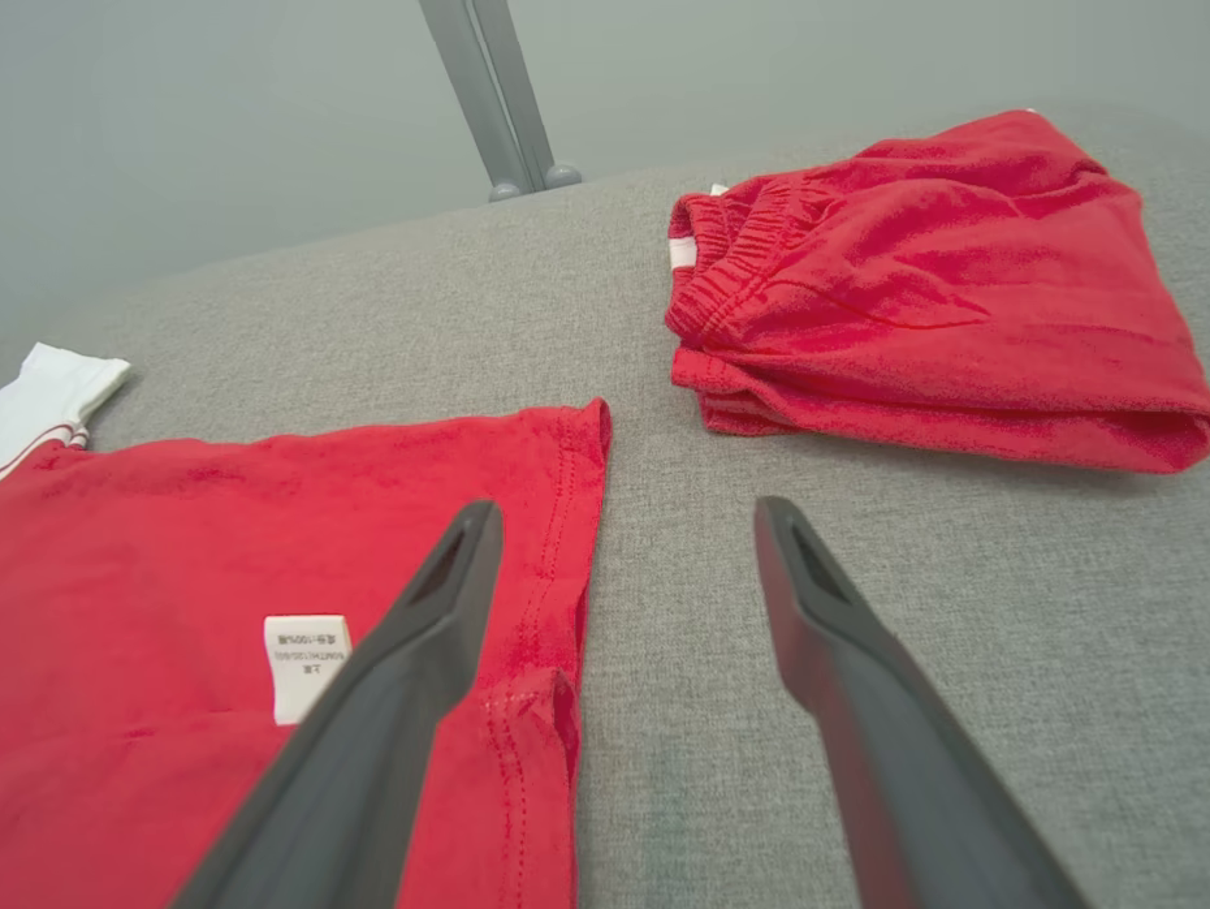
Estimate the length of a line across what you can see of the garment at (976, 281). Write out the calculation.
Physical size ~ 16.3 cm
Edge pixels: (671, 253), (1171, 299)
Size in pixels = sqrt((1171 - 671)**2 + (299 - 253)**2) = 502 px
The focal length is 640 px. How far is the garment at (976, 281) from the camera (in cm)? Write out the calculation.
Distance = focal length * physical size / size in pixels = 640 * 16.3 / 502 = 20.8 cm
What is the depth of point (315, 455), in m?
0.247
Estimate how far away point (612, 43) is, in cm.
51.4
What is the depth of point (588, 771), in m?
0.168
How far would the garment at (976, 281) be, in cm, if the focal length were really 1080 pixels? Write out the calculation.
Distance = focal length * physical size / size in pixels = 1080 * 16.3 / 502 = 35.1 cm
